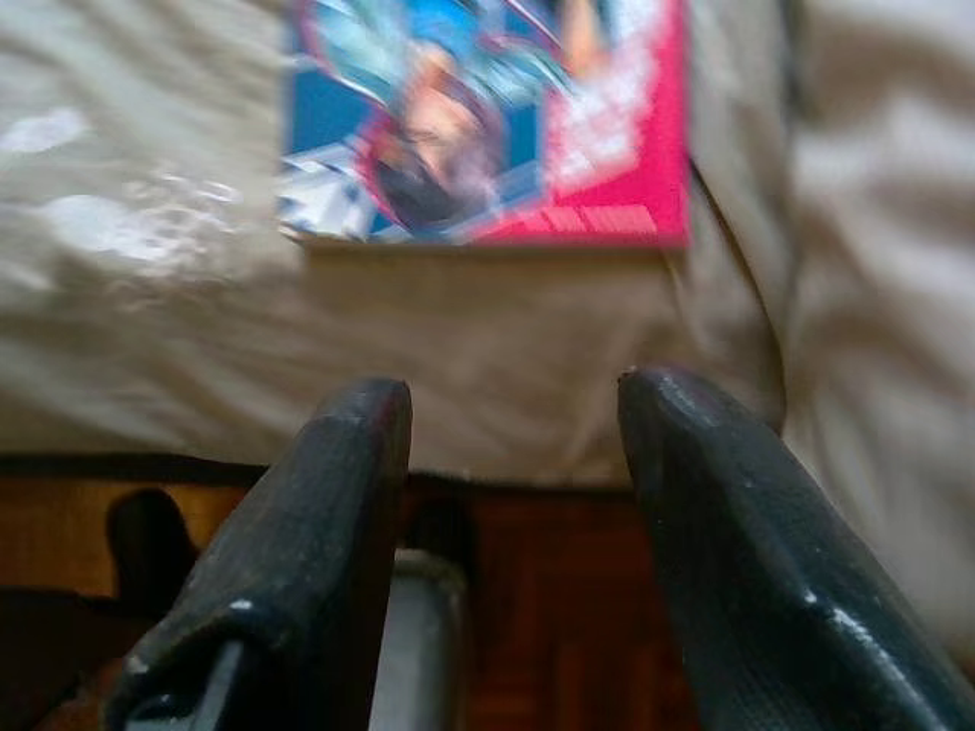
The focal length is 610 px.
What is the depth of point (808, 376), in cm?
18.9
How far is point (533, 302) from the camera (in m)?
0.23
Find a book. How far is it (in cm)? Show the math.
Pixel: (454, 122)
Edge pixels: (290, 123), (683, 123)
Apparent size = 683 − 290 = 393 px
Real size ≈ 13.9 cm
Distance = focal length × real size / apparent size = 610 × 13.9 / 393 = 21.6 cm
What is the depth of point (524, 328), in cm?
23.4
